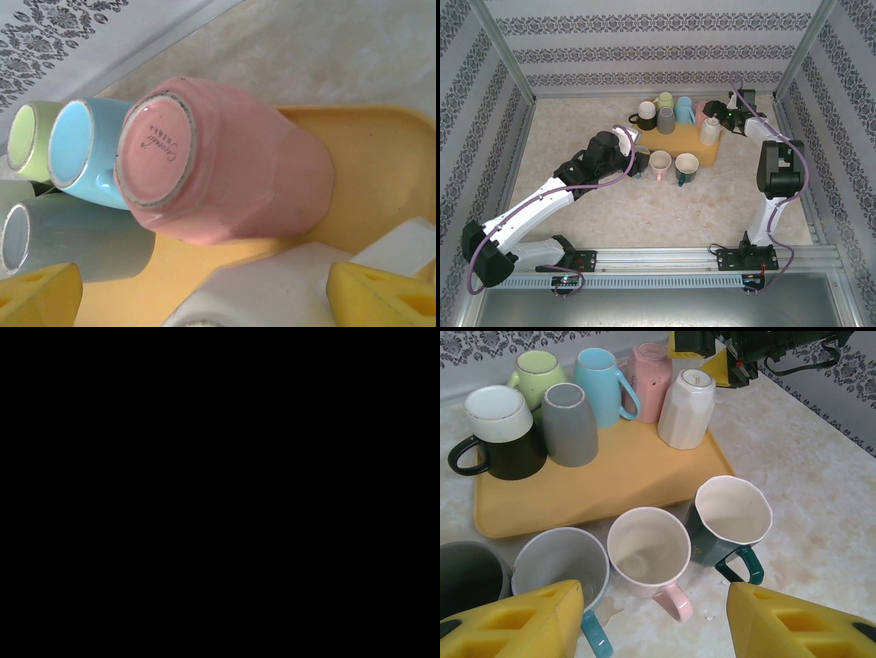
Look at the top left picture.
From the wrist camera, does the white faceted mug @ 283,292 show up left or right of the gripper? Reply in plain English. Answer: The white faceted mug @ 283,292 is positioned to the gripper's right.
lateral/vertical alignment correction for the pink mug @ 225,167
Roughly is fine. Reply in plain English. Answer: Aligning the claw with the pink mug @ 225,167 in the gripper frame takes 1 centimetre right and 3 centimetres up.
